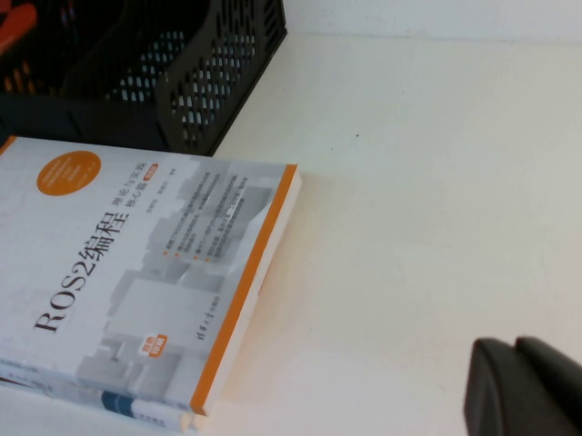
Does the surface at 83,302 sit beyond the 0.87 m mark from the camera?
Answer: no
Which is nearer to us in this shot, the surface at 353,365 or the surface at 531,177?
Answer: the surface at 353,365
Does the camera see the surface at 427,263 from a shorter distance than the surface at 562,114?
Answer: yes
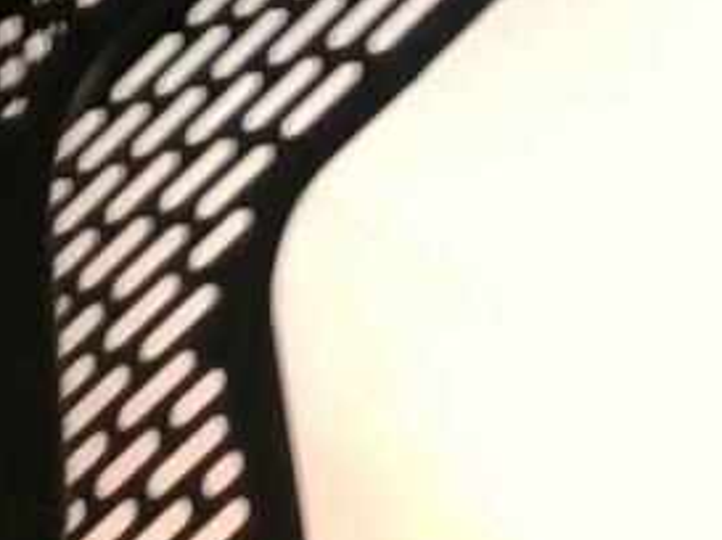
Does the surface at 62,303 sit beyond the 0.97 m mark from the camera?
Answer: no
Does the camera see the surface at 300,234 from a shorter distance than the surface at 580,234?
Answer: yes
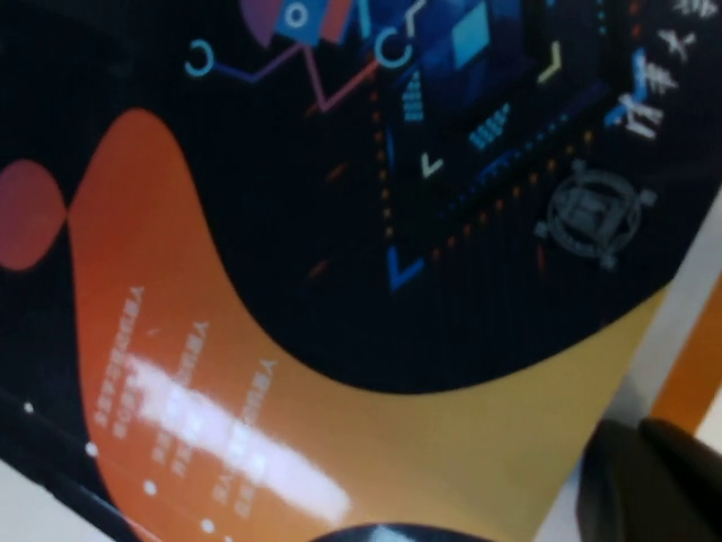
Does the surface at 595,480 sit beyond the 0.05 m mark from the camera?
Answer: yes
